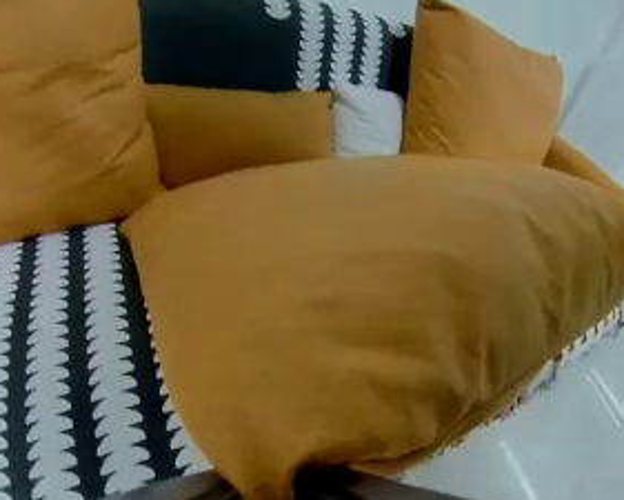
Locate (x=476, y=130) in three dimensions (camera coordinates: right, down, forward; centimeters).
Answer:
(33.2, -24.6, 64.9)

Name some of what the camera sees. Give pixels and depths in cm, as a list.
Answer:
- black patterned backrest (232, 38): 51.1 cm

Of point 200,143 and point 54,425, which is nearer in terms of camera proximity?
point 54,425

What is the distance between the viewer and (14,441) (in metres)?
0.20

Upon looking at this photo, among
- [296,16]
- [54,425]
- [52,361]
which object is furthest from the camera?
[296,16]

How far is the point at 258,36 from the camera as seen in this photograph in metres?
0.53

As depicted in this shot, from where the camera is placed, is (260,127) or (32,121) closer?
(32,121)

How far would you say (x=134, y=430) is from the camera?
24.4 centimetres

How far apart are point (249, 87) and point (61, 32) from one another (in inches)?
12.55

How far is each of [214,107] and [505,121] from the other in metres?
0.59

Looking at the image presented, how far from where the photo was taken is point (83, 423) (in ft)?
0.76

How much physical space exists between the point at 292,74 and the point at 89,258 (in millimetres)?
464

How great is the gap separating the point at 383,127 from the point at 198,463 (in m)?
0.64

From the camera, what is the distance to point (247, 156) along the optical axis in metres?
0.52

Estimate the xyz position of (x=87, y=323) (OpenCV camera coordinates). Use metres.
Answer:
(-0.235, 0.073, 0.300)

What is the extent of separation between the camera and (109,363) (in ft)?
0.91

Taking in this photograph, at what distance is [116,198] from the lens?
40.3 centimetres

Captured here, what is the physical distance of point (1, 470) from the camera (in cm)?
17.8
